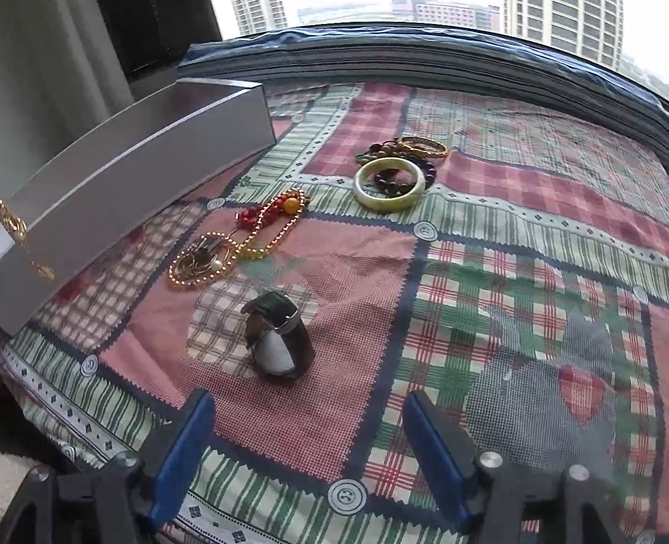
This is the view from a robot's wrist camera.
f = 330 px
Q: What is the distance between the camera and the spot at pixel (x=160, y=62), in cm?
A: approximately 83.1 centimeters
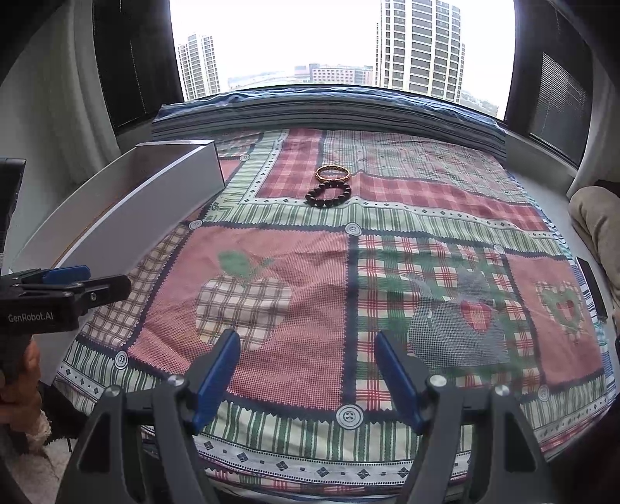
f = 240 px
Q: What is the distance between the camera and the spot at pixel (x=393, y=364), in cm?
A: approximately 8.9 centimeters
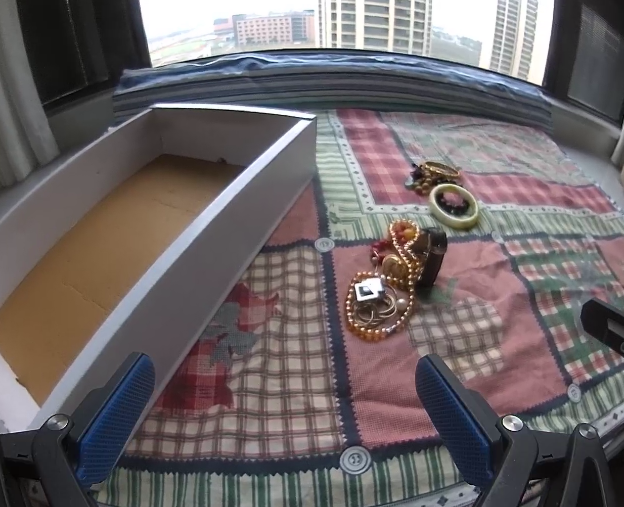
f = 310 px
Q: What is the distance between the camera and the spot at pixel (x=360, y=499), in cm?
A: approximately 17.3 centimeters
